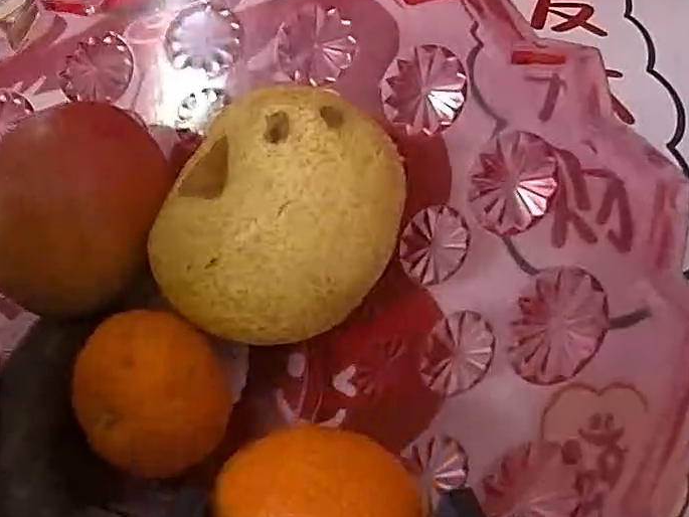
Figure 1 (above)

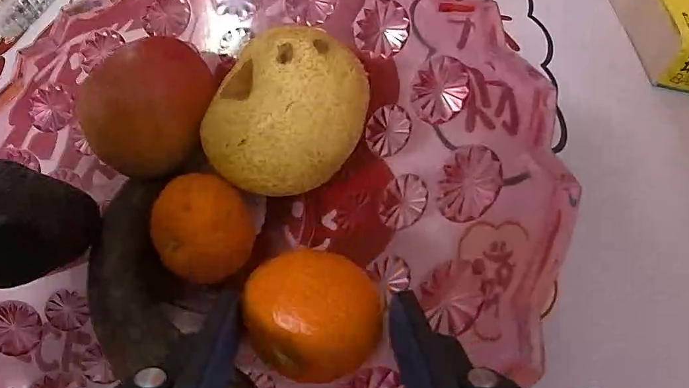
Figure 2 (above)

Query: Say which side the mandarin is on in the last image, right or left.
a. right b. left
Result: b
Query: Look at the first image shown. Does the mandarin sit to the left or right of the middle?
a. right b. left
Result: b
